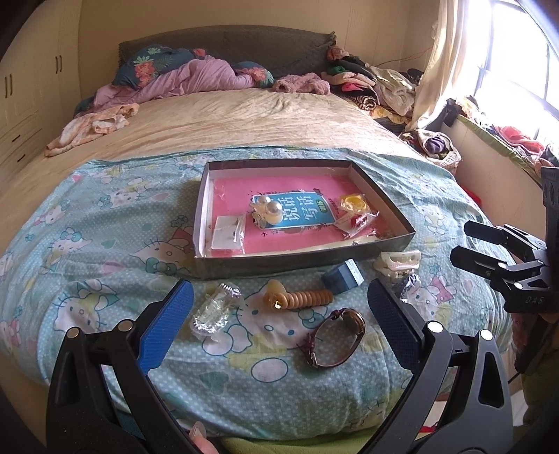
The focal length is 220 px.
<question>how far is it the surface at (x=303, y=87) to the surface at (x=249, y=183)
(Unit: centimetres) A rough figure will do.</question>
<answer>131 centimeters</answer>
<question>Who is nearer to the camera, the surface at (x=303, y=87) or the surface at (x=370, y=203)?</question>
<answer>the surface at (x=370, y=203)</answer>
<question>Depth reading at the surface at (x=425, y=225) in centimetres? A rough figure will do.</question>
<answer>34 centimeters</answer>
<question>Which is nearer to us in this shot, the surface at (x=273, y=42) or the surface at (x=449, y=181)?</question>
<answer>the surface at (x=449, y=181)</answer>
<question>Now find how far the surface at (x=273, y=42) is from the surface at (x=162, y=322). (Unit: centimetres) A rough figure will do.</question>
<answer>217 centimeters</answer>
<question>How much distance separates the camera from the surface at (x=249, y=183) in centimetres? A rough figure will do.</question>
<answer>38 centimeters</answer>
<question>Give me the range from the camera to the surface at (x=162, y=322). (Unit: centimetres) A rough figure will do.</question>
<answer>7 centimeters</answer>
